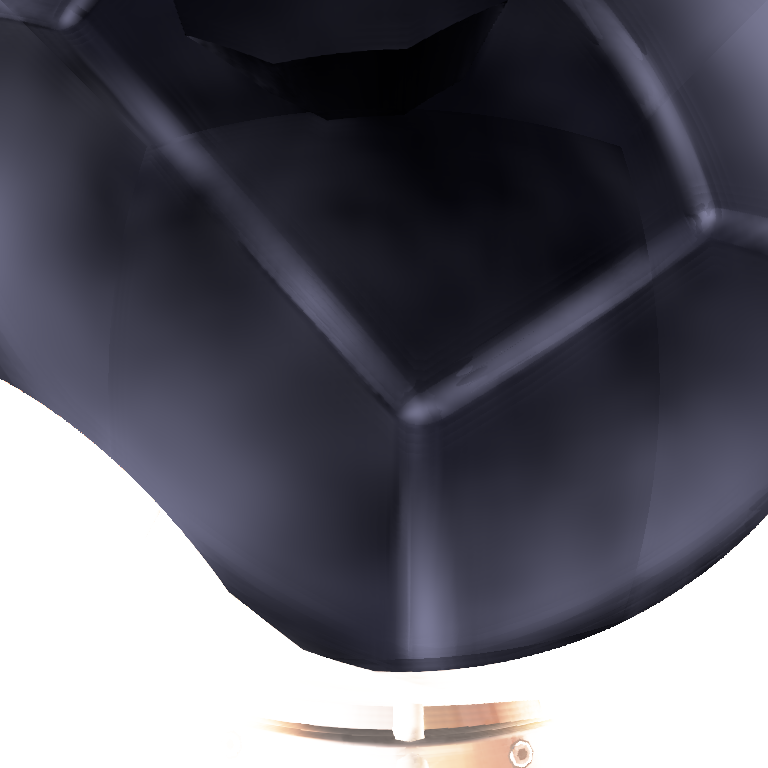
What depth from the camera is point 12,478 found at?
3.918ft

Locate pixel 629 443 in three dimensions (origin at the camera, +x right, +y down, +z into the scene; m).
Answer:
(0.022, 0.005, 0.026)

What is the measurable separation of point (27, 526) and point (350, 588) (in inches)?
98.30

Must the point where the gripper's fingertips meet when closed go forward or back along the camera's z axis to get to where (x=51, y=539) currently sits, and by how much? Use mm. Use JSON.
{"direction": "forward", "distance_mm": 1090}

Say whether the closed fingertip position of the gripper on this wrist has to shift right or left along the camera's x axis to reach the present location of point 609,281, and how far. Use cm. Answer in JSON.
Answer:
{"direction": "right", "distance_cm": 2.9}

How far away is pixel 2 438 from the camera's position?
122.5cm

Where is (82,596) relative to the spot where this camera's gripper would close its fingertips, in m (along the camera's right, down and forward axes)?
(-1.767, 1.255, 1.066)

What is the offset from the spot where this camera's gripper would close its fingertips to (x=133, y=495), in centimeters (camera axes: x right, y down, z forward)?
(-175.8, 79.3, 176.8)

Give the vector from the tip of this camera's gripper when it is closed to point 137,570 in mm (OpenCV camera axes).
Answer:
(-1609, 1227, 1493)

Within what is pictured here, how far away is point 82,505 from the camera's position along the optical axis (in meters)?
1.568

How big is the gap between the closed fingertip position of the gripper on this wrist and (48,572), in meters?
2.409

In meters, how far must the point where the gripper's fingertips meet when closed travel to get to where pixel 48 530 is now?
2.449

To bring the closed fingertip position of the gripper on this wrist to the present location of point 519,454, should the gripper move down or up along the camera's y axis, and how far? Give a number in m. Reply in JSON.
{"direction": "down", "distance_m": 0.019}

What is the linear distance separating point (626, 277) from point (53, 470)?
2.657 metres

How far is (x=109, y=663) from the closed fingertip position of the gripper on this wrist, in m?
2.365

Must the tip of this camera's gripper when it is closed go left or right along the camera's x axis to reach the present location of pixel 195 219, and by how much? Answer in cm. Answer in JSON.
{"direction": "left", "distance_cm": 2.4}

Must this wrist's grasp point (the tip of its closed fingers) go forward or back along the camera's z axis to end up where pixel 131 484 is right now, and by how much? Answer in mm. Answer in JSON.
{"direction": "forward", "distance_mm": 1709}

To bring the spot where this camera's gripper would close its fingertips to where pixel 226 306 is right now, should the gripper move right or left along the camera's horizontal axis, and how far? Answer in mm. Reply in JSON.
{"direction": "left", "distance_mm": 18}

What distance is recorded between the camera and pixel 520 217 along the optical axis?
3.9cm
